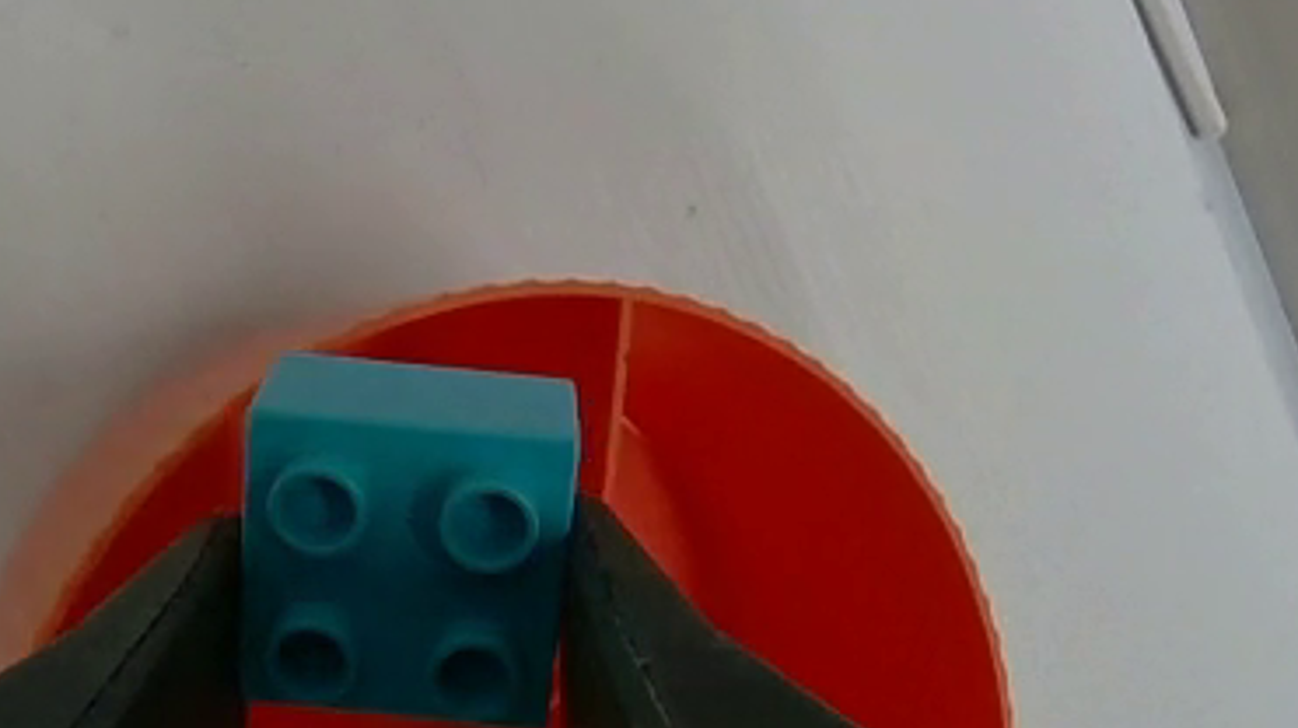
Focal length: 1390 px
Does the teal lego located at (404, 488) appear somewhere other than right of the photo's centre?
yes
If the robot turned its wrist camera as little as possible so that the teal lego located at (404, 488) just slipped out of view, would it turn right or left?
right
